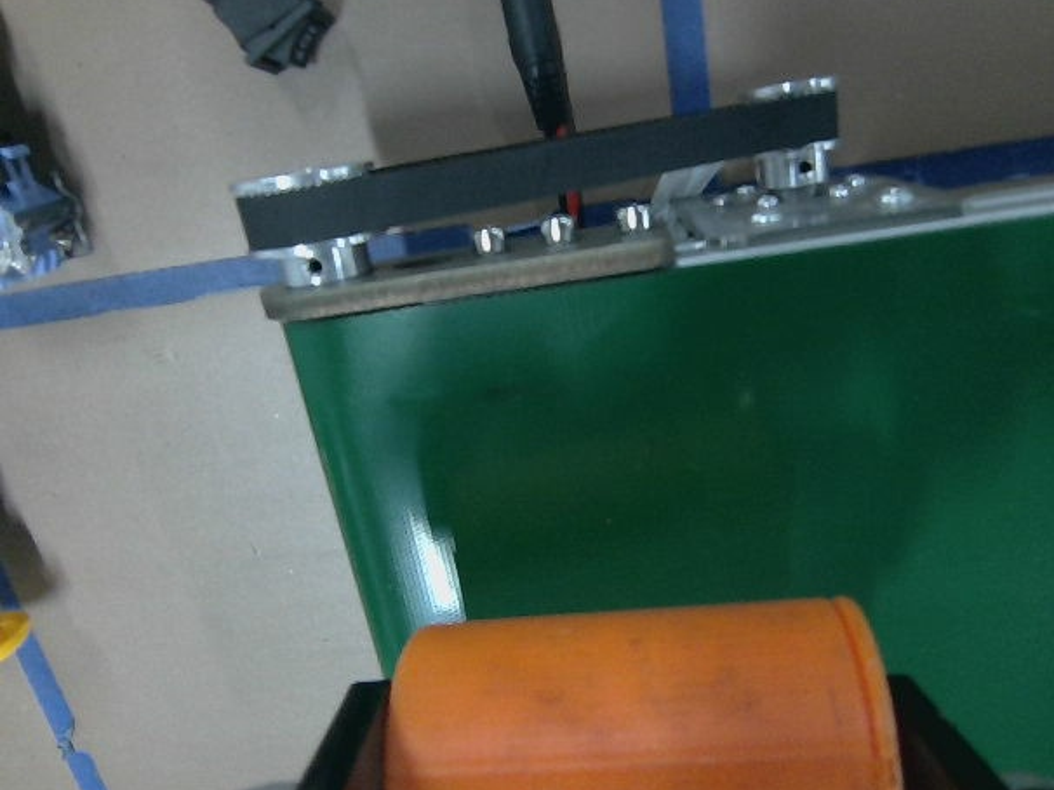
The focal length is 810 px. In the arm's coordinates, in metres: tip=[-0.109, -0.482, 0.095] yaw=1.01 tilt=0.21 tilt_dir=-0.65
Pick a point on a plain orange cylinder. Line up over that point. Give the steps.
Plain orange cylinder: at (724, 712)
Where the gripper would land: (618, 631)
Offset right in the image ≈ 0.014 m
Offset up in the image ≈ 0.021 m (as if seen from straight overhead; perspective puts the point's pixel below the landing spot)
Image right, in the arm's axes = (cos(yaw), sin(yaw)) = (cos(1.01), sin(1.01)) = (0.532, 0.847)
Image up, in the arm's axes = (-sin(yaw), cos(yaw)) = (-0.847, 0.532)
Move = offset right × image right + offset up × image up = 0.014 × (0.532, 0.847) + 0.021 × (-0.847, 0.532) = (-0.010, 0.023) m
Target = tip + move = (-0.109, -0.482) + (-0.010, 0.023) = (-0.119, -0.459) m
Distance to move = √((-0.010)² + 0.023²) = 0.025 m
Already lined up (within 0.02 m)? 0.025 ≥ 0.02, so no
